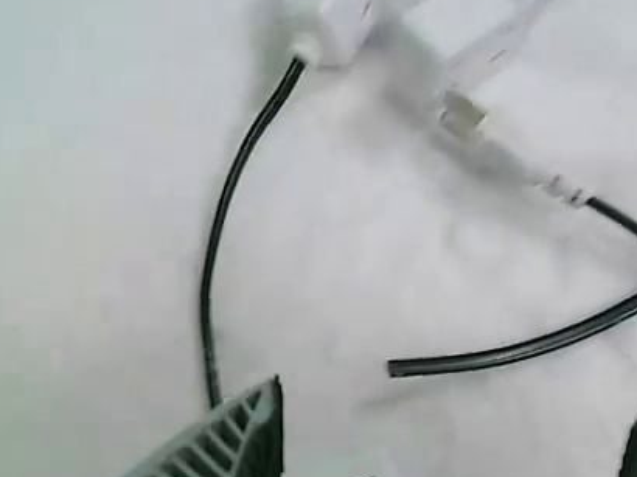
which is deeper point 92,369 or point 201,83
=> point 201,83
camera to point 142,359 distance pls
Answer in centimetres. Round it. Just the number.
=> 21
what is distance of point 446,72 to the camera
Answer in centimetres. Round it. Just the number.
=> 22
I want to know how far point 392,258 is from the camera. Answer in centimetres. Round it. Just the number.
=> 22
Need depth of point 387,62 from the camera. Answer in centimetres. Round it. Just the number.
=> 24
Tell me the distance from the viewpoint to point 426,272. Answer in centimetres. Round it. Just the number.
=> 21
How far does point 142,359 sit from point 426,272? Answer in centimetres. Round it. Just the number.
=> 9
